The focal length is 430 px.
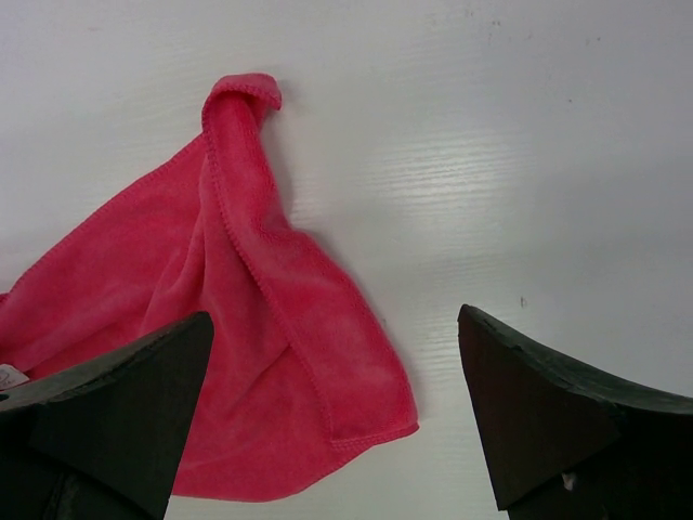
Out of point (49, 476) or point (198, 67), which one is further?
point (198, 67)

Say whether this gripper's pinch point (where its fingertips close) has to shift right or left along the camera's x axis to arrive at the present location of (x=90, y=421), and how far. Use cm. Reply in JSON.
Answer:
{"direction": "left", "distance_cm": 4.3}

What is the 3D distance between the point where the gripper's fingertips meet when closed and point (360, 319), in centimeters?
12.9

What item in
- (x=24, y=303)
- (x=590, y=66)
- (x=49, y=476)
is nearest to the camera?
(x=49, y=476)

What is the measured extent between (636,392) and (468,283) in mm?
204

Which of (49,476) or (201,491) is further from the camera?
(201,491)

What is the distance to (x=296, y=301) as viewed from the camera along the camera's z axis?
10.84 inches

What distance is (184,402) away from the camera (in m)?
0.123

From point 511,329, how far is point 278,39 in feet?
0.776

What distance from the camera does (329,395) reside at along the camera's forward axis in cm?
28.5

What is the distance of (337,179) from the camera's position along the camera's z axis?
275 mm

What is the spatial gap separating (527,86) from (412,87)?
71 millimetres

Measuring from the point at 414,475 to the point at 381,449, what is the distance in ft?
0.096

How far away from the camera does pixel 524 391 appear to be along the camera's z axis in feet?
0.307

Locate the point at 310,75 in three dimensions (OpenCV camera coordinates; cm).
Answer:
(-2.4, -11.9, 26.9)

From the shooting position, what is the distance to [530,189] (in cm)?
26.7

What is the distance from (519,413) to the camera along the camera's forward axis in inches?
3.81

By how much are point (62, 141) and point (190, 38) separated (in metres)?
0.111

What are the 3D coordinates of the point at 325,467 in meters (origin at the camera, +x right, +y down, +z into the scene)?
(-0.016, 0.140, 0.293)

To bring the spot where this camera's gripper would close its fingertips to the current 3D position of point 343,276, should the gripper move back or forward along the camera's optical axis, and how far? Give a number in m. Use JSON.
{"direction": "forward", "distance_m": 0.127}

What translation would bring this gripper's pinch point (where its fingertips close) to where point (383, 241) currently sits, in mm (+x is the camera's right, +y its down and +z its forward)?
(28, -33, 129)

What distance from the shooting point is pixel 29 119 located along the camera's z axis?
0.285 m

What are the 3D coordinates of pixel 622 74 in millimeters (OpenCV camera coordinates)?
(166, -114, 256)

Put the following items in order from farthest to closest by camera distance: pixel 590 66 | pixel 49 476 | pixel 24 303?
pixel 24 303 > pixel 590 66 > pixel 49 476

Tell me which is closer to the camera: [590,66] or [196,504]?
[590,66]

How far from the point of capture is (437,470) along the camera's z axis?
293 millimetres

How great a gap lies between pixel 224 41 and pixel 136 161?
9.7 centimetres
